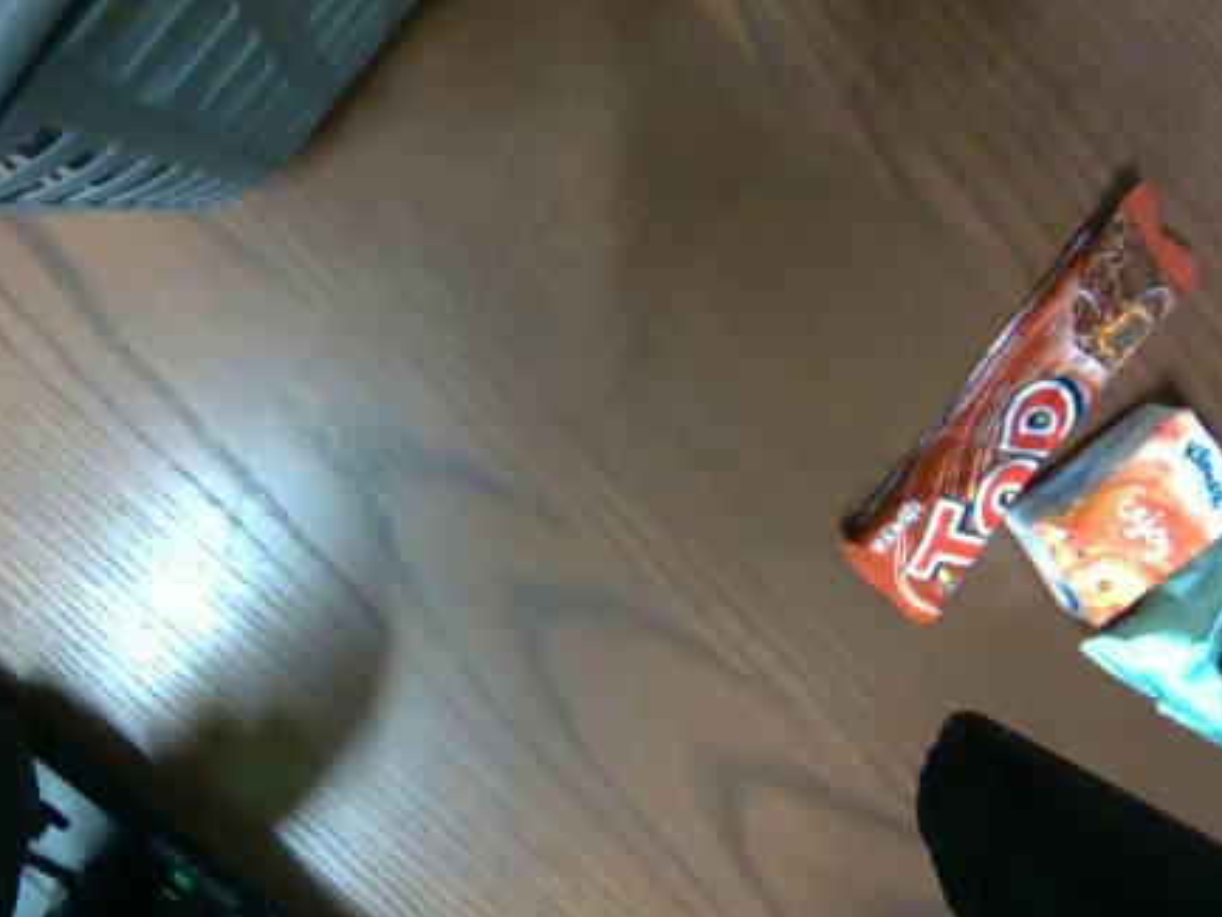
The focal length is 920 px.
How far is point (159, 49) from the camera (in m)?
0.177
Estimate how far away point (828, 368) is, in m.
0.361
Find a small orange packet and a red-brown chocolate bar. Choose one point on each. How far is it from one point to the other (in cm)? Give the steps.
Small orange packet: pixel (1110, 523), depth ≈ 33.5 cm
Red-brown chocolate bar: pixel (1118, 280), depth ≈ 33.6 cm
Offset across the image ≈ 9.0 cm
Depth offset = 33.6 − 33.5 = 0.1 cm
Total distance = √(offset across the image² + depth offset²) = √(9.0² + 0.1²) = 9.0 cm
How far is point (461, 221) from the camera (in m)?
0.355
